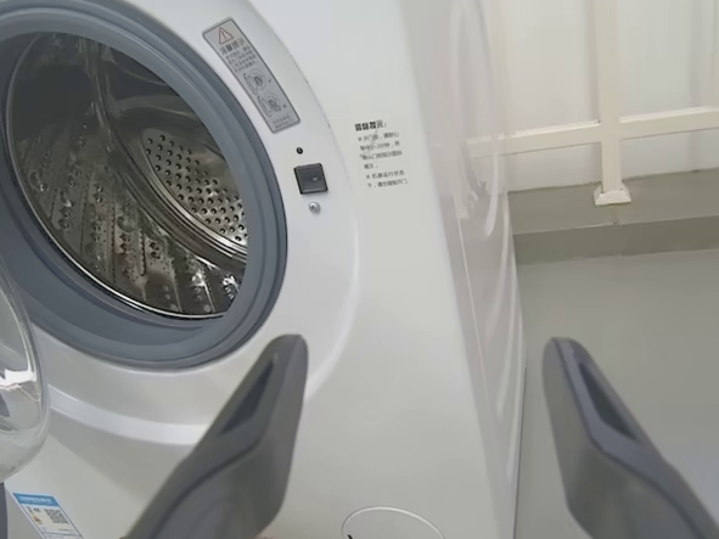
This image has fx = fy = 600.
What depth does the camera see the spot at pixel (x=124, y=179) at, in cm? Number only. 88.2
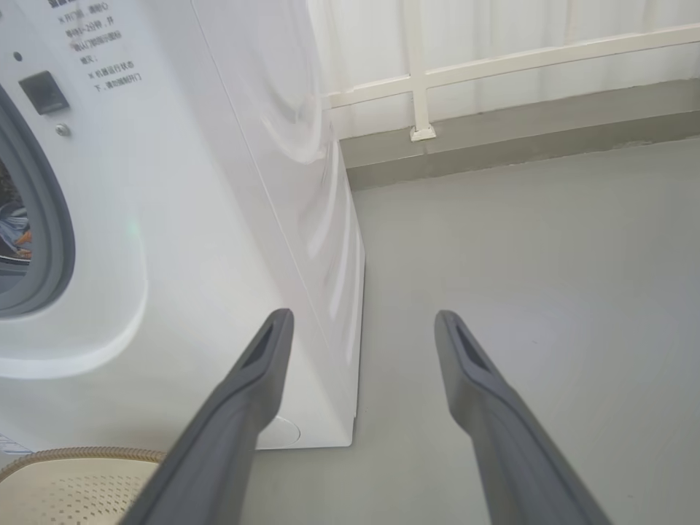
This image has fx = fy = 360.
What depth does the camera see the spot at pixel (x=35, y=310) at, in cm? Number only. 34.8
